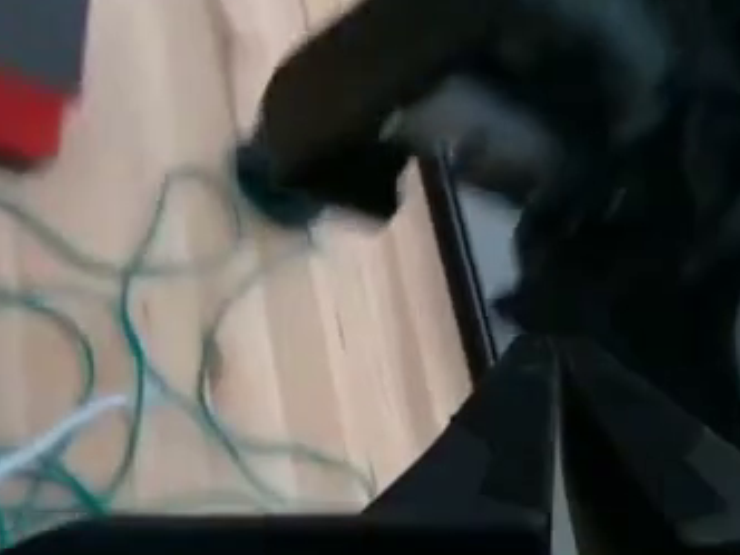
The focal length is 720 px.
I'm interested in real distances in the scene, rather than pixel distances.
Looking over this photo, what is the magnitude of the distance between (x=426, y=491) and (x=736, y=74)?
0.115 metres

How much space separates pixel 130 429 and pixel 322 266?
0.540 ft

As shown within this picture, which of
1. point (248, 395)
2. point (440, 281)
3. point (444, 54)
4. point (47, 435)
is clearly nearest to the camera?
point (444, 54)

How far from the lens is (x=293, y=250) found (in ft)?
1.516

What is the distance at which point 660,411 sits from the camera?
2.97 inches

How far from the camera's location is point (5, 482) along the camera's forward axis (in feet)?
1.018

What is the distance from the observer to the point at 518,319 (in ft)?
0.471

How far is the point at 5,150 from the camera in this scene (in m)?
0.340

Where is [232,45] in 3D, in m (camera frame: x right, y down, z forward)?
(-0.088, -0.153, 0.485)

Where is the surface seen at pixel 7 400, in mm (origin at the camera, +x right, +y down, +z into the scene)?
(-144, 49, 321)

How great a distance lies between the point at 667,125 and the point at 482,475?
88mm

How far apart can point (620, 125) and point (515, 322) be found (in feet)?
0.145

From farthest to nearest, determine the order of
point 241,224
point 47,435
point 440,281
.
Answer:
1. point 440,281
2. point 241,224
3. point 47,435

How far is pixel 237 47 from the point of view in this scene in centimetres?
48.8

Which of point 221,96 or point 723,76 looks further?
point 221,96

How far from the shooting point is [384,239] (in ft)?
1.748

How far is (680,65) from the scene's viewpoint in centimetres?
12.4

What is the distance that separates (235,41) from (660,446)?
1.537ft

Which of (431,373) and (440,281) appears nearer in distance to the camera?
(431,373)

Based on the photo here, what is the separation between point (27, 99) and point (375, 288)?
25.1 cm

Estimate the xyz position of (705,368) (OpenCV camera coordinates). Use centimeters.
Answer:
(6.2, 1.7, 12.6)

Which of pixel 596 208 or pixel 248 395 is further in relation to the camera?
pixel 248 395

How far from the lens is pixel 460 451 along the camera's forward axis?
0.069 m
